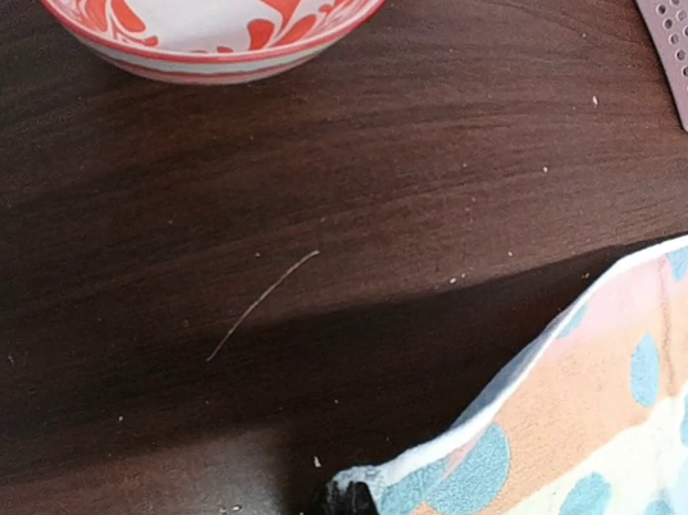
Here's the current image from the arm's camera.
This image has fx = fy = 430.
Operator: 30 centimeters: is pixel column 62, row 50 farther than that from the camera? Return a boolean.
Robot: False
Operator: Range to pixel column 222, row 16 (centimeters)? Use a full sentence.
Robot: Along the camera's viewing axis, pixel column 222, row 16 is 14.1 centimeters out.
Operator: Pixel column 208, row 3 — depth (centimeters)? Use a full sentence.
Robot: Pixel column 208, row 3 lies at roughly 14.0 centimeters from the camera.
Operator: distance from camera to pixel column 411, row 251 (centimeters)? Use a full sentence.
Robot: Measured from the camera, pixel column 411, row 251 is 16.7 centimeters away.
